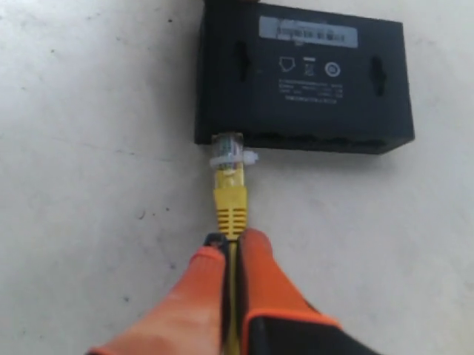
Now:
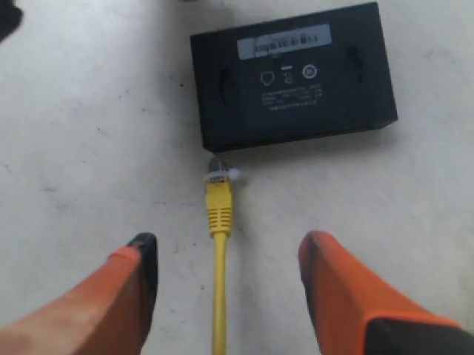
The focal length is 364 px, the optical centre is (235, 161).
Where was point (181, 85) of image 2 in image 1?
[169, 20]
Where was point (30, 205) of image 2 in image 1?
out of view
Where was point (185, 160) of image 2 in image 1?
[166, 106]
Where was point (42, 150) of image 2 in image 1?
out of view
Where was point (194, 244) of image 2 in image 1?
[167, 209]
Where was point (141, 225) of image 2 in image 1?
[96, 178]
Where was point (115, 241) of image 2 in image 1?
[53, 196]
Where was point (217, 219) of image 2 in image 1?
moved
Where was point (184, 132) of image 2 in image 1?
[168, 73]
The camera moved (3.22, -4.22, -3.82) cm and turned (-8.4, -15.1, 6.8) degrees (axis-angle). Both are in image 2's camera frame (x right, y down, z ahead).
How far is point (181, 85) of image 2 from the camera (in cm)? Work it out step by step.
Match in image 1: (169, 20)
Lens distortion: small
Corrected for the turn = (169, 20) rotated by (8.4, 15.1, -6.8) degrees = (244, -38)
Disparity in y = -38 - 85 = -123 px
Pixels from centre = -38 - 161 = -199 px
Depth = (focal length × move down - pixels from centre × move ahead) / disparity = (364 × (-4.22) - (-199) × (-3.82)) / (-123) = (-1536.08 - 760.18) / (-123) = -2296.26 / (-123) = 18.7 cm
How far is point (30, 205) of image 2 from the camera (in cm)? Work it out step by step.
Match in image 1: out of view, so can't triangulate
Estimated depth ≈ 19.0 cm
